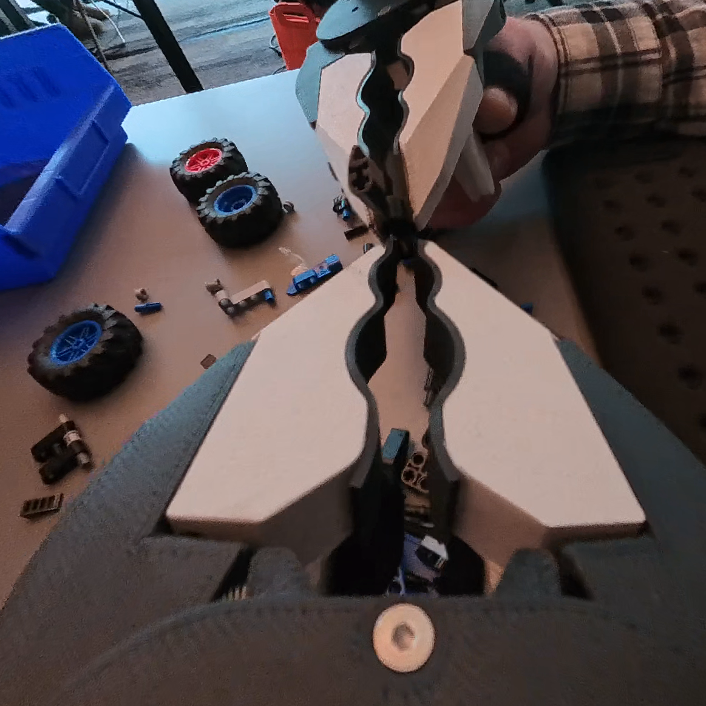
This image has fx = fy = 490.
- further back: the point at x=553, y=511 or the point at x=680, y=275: the point at x=680, y=275
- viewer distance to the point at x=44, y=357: 30.4 cm
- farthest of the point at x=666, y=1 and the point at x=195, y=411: the point at x=666, y=1
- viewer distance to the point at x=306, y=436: 7.9 cm
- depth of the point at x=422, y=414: 24.0 cm
